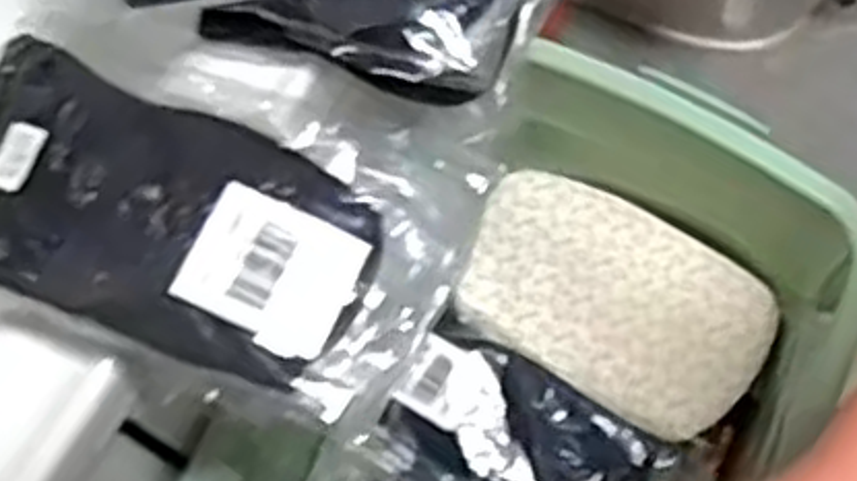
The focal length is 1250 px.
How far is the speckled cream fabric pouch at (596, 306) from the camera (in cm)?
76.3
